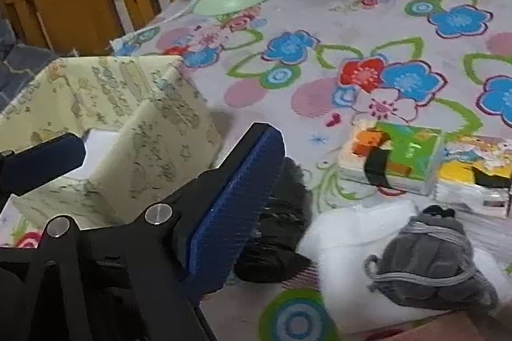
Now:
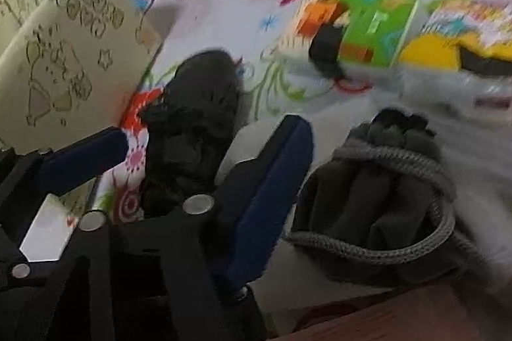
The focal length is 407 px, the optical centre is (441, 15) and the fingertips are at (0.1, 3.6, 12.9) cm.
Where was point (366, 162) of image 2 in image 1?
[423, 234]
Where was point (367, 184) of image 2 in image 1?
[425, 246]
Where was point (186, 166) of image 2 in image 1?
[277, 239]
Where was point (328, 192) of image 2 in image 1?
[403, 250]
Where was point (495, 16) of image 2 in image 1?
[494, 148]
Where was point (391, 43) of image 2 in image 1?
[424, 164]
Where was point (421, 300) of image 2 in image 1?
[448, 322]
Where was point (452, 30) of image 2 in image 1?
[468, 158]
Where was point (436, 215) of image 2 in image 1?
[464, 263]
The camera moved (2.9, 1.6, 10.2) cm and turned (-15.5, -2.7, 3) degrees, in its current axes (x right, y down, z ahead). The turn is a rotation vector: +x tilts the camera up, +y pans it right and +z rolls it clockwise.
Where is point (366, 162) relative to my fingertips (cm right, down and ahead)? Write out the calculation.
Match in image 1: (423, 234)
Lens distortion: large, but it has little effect on this depth
With the camera's turn undone = (423, 234) rotated by (15.5, 2.7, -3) degrees = (451, 107)
Disparity in x = 451 - 366 = 85 px
Pixels from centre = 451 - 441 = 10 px
Depth = (focal length * move right - pixels from centre * move ahead) / disparity = (407 * 2.9 - 10 * 10.2) / 85 = (1180.3 - 102) / 85 = 1078.3 / 85 = 12.7 cm
Right of the camera ≈ -2.5 cm
Down from the camera ≈ 4.9 cm
Offset = (right, down, depth) - fingertips = (-2.5, 4.9, 12.7) - (0.1, 3.6, 12.9) = (-2.6, 1.3, -0.2) cm
Would the fingertips close on that exact spot? maybe
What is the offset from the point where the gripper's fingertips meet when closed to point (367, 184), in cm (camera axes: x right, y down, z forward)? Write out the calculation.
Match in image 1: (425, 246)
Lens distortion: large, but it has little effect on this depth
With the camera's turn undone = (425, 246) rotated by (15.5, 2.7, -3) degrees = (453, 117)
Disparity in x = 453 - 367 = 86 px
Pixels from centre = 453 - 441 = 12 px
Depth = (focal length * move right - pixels from centre * move ahead) / disparity = (407 * 2.9 - 12 * 10.2) / 86 = (1180.3 - 122.4) / 86 = 1057.9 / 86 = 12.3 cm
Right of the camera ≈ -2.4 cm
Down from the camera ≈ 5.5 cm
Offset = (right, down, depth) - fingertips = (-2.4, 5.5, 12.3) - (0.1, 3.6, 12.9) = (-2.5, 1.9, -0.6) cm
Would the fingertips close on that exact spot? maybe
